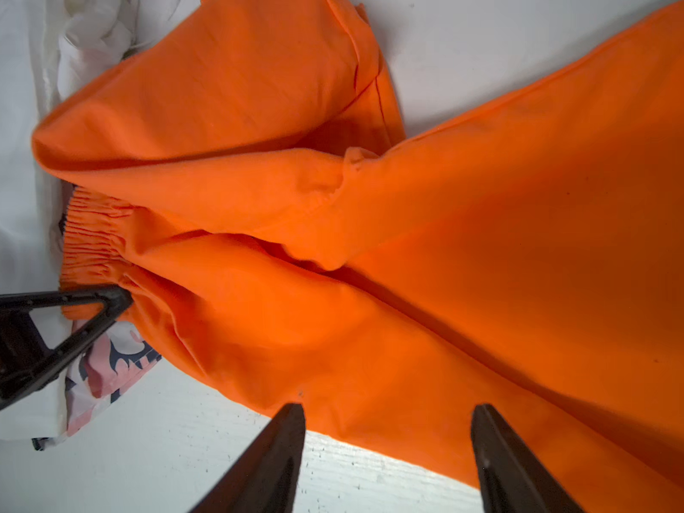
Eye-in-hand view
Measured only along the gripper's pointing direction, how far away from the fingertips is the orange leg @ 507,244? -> around 9.6 cm
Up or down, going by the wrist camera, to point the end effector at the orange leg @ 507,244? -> up
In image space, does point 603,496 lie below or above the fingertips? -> below
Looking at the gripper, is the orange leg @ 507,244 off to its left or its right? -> right
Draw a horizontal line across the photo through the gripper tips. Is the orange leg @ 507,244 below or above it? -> above
